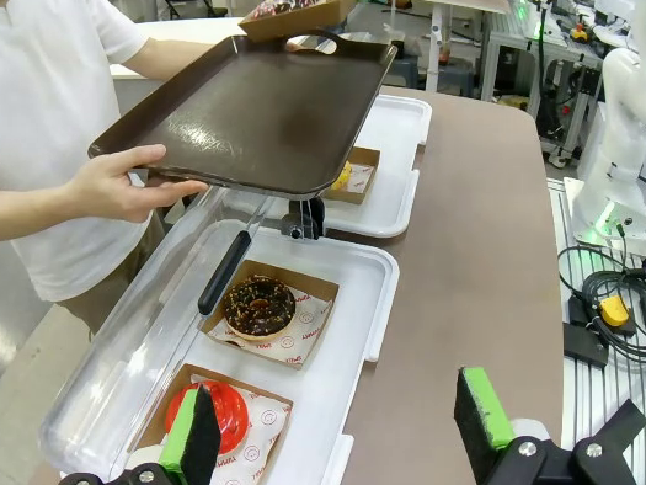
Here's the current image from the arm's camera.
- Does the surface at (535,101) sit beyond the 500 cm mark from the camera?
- no
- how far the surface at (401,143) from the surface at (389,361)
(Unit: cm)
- 47.8 cm
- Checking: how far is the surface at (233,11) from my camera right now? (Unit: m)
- 3.908 m
